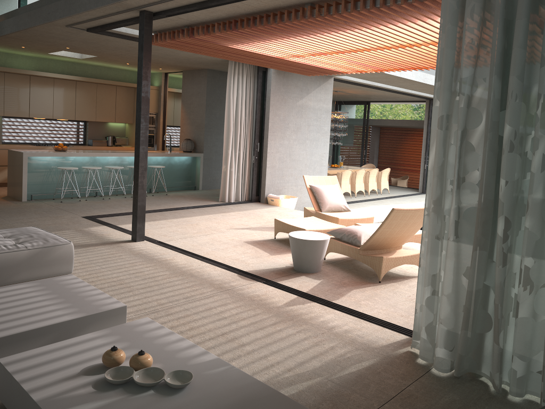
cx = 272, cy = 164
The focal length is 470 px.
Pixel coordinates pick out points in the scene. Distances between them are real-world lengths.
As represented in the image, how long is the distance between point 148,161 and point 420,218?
7.02 metres

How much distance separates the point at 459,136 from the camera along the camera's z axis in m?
3.05

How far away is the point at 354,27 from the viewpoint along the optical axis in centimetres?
535

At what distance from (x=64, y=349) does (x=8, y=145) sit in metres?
9.20

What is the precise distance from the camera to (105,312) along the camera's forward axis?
319 centimetres

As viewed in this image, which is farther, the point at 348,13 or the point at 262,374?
the point at 348,13

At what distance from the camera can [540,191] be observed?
2.73 metres

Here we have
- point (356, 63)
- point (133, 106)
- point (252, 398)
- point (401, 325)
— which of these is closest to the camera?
point (252, 398)

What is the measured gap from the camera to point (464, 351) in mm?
3015

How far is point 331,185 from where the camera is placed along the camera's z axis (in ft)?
27.1

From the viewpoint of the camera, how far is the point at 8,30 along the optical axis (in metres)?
8.11

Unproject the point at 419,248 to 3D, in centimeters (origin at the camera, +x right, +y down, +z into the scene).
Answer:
(210, 119, 670)

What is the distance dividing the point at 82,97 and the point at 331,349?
10.0 m

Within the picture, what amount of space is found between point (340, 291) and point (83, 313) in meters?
2.50

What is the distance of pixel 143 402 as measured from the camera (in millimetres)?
2162

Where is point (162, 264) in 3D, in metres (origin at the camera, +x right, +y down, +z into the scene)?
(-1.21, 1.10, 5.16)

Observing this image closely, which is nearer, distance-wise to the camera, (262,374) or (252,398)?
(252,398)

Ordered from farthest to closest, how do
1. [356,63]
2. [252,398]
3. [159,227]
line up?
1. [356,63]
2. [159,227]
3. [252,398]

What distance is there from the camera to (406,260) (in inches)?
204

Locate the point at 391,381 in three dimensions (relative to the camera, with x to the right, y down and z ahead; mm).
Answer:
(749, 1362, 2961)

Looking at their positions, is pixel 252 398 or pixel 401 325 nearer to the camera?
pixel 252 398

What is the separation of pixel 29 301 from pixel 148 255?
2.25 m

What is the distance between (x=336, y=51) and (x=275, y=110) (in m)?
3.27
